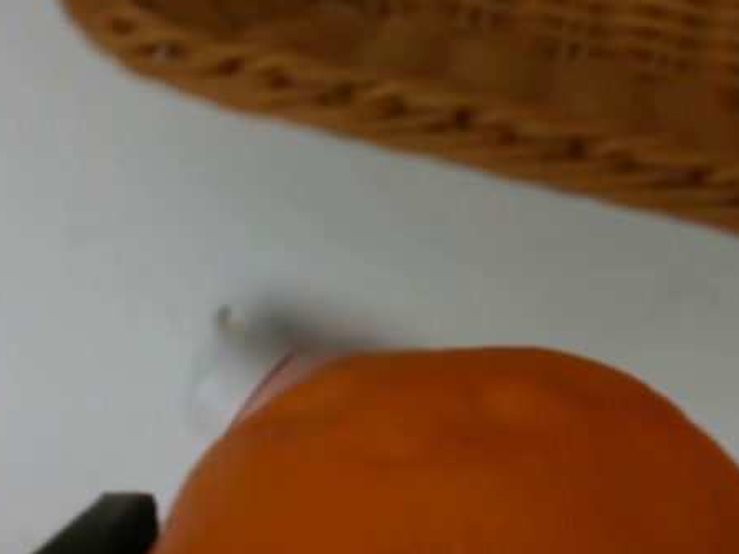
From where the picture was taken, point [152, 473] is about 28 centimetres away.
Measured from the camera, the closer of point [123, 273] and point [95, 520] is point [95, 520].
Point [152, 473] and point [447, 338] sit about 9 centimetres from each other.
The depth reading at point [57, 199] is 29 centimetres.
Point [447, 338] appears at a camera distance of 28 centimetres.
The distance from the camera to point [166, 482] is 28 centimetres.
